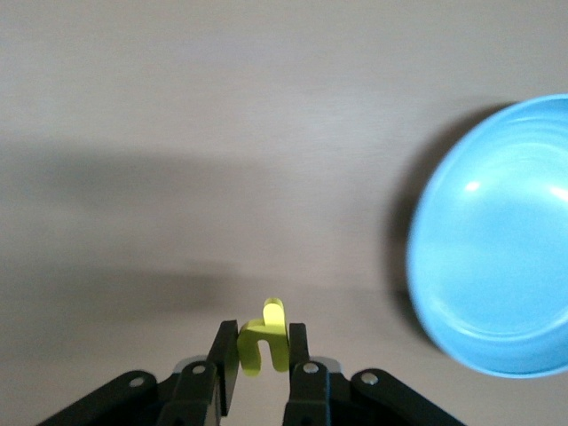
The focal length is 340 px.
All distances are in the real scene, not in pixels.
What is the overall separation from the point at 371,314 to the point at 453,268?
0.227ft

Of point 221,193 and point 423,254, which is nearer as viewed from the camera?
point 221,193

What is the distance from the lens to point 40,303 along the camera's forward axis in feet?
0.71

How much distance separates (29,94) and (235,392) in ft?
0.77

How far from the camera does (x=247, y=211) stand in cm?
22.6

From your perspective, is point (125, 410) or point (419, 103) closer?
point (125, 410)

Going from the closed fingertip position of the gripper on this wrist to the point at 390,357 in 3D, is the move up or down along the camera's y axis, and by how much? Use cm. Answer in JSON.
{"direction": "down", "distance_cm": 4.9}

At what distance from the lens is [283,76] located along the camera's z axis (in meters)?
0.21

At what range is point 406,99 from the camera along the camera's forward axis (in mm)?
228

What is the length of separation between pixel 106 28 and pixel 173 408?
8.05 inches

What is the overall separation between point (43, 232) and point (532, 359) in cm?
35.2

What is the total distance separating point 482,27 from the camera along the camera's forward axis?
0.23 m

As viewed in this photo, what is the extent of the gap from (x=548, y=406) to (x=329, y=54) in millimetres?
336

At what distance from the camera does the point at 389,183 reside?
0.773 feet

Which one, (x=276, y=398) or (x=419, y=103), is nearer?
(x=419, y=103)

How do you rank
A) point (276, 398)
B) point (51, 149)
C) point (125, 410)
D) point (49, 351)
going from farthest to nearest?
point (276, 398) → point (49, 351) → point (51, 149) → point (125, 410)

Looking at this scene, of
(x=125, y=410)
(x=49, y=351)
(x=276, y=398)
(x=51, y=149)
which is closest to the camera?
(x=125, y=410)

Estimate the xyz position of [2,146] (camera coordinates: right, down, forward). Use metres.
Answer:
(-0.166, -0.040, 0.199)

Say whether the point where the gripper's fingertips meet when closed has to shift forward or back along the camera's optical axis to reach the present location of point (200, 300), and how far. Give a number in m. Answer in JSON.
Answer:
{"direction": "forward", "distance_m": 0.068}

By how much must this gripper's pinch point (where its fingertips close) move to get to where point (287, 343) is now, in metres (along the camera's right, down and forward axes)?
(0.011, -0.006, -0.021)

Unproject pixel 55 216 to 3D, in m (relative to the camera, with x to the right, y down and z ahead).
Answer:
(-0.142, 0.002, 0.210)

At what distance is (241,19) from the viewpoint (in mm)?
205

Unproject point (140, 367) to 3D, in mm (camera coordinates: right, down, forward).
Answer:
(-100, 106, 234)

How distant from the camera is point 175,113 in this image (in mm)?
209

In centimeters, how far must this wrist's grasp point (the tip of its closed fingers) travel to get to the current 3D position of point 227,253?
7.8

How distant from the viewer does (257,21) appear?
20.7 cm

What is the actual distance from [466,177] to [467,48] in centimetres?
8.6
